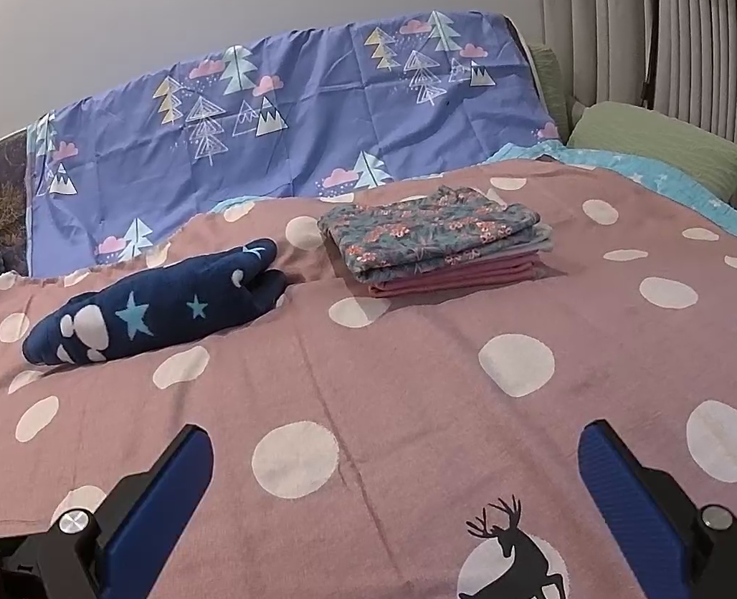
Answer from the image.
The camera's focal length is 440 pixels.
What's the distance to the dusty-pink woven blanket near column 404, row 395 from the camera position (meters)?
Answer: About 0.344 m.
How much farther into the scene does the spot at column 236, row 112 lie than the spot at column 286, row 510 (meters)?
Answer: About 0.741 m.
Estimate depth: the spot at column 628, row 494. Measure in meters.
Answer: About 0.077 m.
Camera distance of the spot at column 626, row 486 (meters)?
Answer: About 0.079 m.
